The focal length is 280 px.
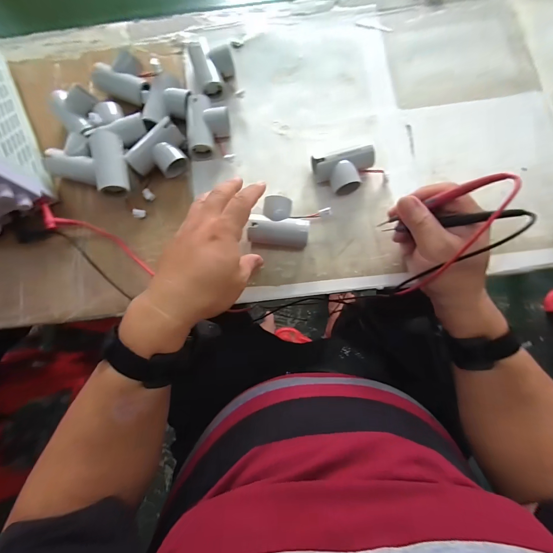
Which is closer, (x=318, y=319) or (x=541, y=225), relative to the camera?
(x=541, y=225)

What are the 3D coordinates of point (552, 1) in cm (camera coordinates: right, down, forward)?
(39.4, -39.4, 40.7)

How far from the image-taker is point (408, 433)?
0.297 metres

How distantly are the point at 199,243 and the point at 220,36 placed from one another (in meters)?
0.356

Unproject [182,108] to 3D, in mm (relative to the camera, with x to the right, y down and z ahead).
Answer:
(-123, -220, 373)

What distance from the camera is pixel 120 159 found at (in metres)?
0.349

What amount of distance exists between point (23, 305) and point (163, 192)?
0.229 metres

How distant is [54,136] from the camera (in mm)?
414

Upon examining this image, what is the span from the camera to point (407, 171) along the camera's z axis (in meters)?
0.377

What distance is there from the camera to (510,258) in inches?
13.93

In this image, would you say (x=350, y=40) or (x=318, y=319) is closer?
(x=350, y=40)

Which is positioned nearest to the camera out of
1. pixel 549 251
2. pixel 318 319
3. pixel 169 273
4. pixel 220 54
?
pixel 169 273

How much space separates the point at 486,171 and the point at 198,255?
0.380 m

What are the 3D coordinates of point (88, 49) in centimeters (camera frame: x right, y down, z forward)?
(-28.8, -34.9, 43.7)

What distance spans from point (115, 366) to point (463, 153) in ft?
1.581

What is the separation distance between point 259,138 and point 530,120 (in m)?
0.364

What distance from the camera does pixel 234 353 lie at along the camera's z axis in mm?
510

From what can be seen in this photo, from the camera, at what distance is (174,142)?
362mm

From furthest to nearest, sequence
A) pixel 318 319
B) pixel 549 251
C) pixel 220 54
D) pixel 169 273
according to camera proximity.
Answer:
pixel 318 319 → pixel 220 54 → pixel 549 251 → pixel 169 273

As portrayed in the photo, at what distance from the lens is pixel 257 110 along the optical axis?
401 mm

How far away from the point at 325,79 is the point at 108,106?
0.297 m

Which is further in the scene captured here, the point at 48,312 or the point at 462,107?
the point at 462,107

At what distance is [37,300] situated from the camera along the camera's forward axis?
1.192 ft
